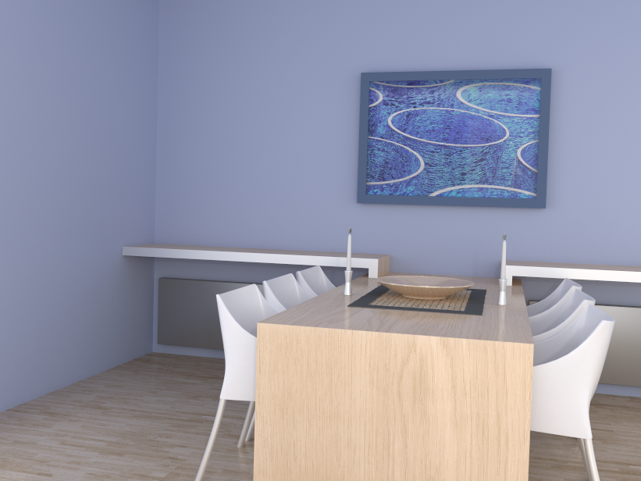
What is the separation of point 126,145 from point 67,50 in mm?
854

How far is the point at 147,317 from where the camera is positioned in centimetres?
526

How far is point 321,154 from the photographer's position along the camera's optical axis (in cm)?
495

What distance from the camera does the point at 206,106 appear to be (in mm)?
5159

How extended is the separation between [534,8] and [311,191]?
1.92 m

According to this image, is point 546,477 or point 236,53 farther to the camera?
point 236,53

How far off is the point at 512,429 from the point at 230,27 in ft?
12.2

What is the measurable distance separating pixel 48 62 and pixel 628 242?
3.73 m

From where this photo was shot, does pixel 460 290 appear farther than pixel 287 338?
Yes

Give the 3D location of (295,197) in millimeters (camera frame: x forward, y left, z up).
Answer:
(5010, 181, 308)

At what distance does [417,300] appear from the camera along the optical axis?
339 cm

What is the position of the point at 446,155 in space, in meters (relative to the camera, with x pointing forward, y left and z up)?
(4.65, -0.85, 0.57)

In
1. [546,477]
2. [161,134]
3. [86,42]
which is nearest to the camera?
[546,477]

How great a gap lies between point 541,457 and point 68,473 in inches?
85.0

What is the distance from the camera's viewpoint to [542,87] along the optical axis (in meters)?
4.47

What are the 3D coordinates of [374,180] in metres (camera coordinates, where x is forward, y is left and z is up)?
(4.78, -0.37, 0.41)

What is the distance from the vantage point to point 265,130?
505cm

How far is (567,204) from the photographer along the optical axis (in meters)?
4.53

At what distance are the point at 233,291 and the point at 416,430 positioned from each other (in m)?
1.08

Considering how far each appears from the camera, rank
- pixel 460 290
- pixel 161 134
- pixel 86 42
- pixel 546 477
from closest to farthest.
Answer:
pixel 546 477, pixel 460 290, pixel 86 42, pixel 161 134

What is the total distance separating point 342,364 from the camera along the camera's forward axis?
2547mm

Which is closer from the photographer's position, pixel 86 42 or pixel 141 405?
pixel 141 405

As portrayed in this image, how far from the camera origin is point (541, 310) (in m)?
4.06
